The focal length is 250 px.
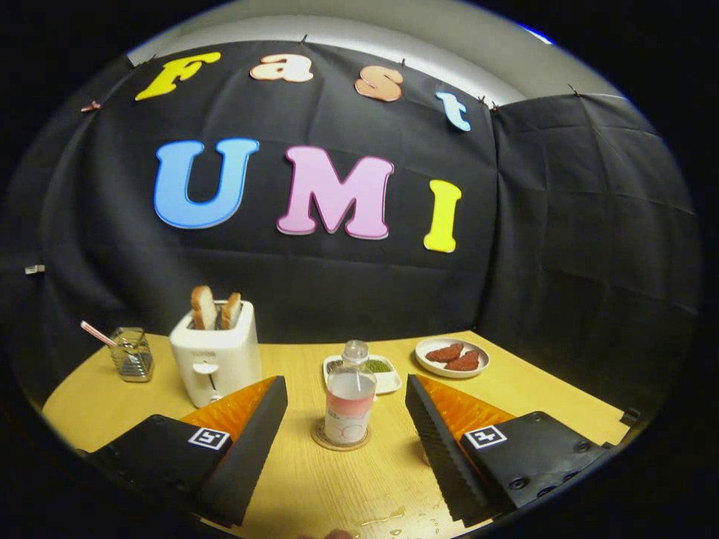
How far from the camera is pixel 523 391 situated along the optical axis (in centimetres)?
40.1

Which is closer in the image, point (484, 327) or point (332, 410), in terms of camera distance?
point (332, 410)

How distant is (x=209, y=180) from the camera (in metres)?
0.54

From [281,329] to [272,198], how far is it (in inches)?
17.18

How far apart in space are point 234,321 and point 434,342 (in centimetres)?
52.5

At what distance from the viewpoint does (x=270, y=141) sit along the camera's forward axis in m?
0.60

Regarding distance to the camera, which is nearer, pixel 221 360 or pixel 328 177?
pixel 221 360

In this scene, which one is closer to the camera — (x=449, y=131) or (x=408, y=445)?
(x=408, y=445)

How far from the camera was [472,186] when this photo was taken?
3.167ft

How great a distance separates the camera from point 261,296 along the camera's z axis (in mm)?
645

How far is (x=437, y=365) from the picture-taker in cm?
52.5

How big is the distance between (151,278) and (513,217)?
57.48 inches

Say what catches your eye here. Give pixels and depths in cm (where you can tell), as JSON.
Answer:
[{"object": "white toaster", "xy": [216, 361], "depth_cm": 26.9}, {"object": "small white dish", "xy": [387, 375], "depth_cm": 46.5}, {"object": "glass cup", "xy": [131, 354]}, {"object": "clear plastic bottle", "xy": [350, 400]}, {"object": "round coaster", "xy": [321, 439], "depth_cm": 26.7}, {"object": "plate", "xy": [452, 358], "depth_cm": 54.9}]

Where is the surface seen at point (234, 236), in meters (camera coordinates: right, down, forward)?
(-0.336, -0.106, 0.595)

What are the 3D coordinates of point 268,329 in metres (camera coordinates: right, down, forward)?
(-0.265, 0.197, 0.661)

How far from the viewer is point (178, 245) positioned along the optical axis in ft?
1.74

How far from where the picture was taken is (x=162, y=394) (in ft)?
0.92

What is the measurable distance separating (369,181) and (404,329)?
2.004ft
